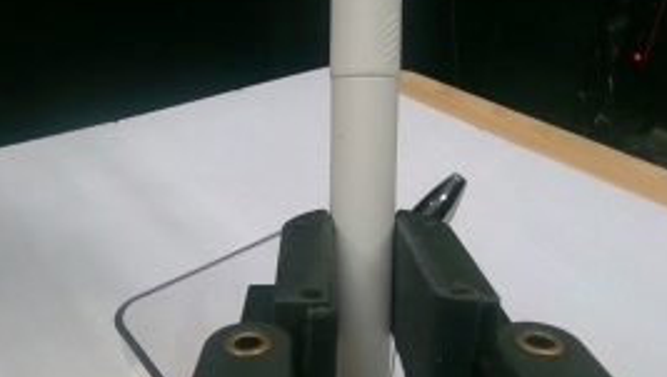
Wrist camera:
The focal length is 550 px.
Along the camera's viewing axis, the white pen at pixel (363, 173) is 3.4 inches out.
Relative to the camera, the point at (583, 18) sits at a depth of 58.2 inches.
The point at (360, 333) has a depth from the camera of 3.6 inches.
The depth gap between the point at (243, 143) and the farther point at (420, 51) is 42.0 inches.
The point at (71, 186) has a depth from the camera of 15.0 inches.
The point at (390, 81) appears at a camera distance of 3.4 inches.
